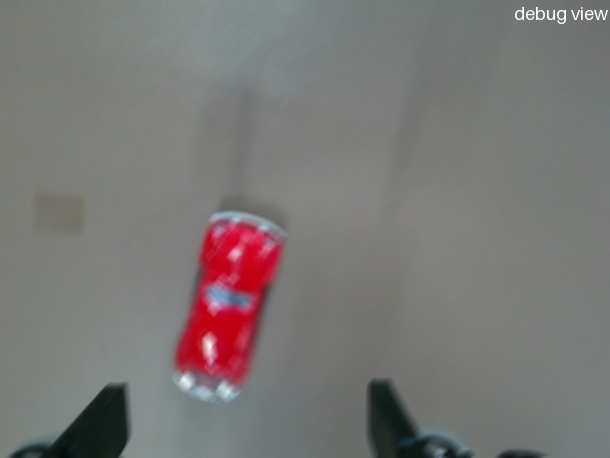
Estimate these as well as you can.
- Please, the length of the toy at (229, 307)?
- 11.1 cm
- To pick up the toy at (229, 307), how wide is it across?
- 3.9 cm
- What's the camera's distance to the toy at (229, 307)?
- 23.0 cm
